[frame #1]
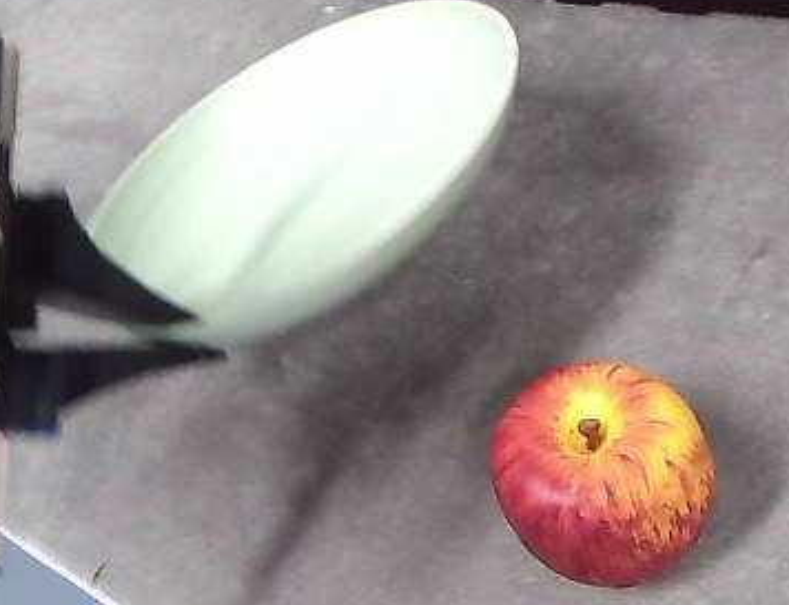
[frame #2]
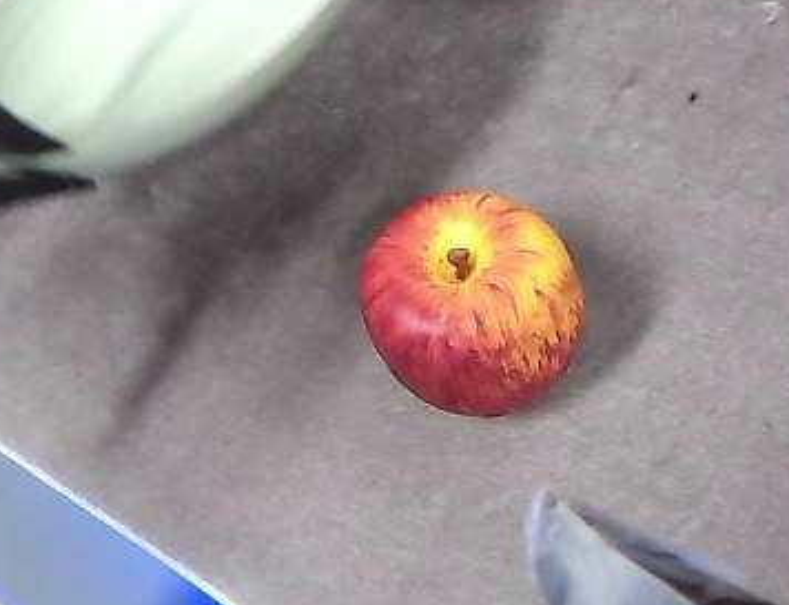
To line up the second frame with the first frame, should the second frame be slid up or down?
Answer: down
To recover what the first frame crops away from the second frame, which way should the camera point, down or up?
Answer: down
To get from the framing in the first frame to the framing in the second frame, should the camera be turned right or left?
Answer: right
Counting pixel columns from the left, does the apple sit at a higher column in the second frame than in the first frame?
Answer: no
